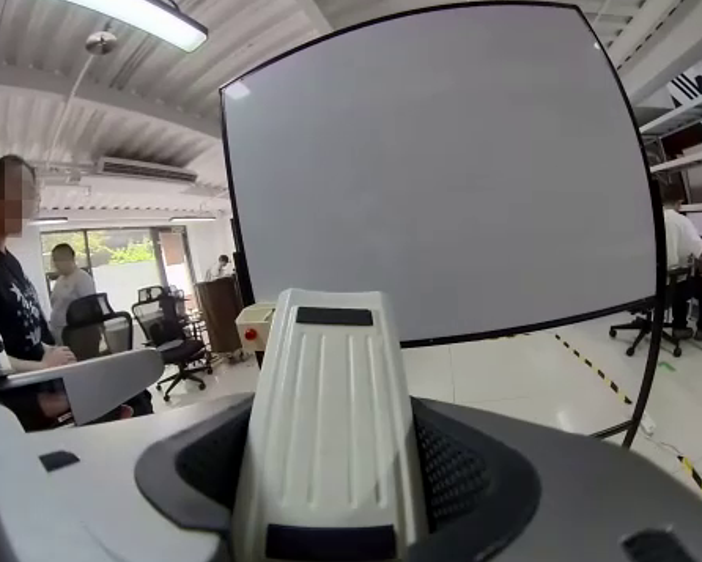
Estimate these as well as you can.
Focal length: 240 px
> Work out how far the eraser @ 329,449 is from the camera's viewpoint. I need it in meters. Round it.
0.07 m
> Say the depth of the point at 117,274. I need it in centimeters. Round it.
325 cm
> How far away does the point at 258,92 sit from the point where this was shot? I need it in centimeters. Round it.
55 cm
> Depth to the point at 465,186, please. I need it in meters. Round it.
0.48 m
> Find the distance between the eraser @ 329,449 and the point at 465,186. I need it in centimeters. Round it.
56 cm
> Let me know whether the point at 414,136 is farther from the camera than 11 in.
Yes
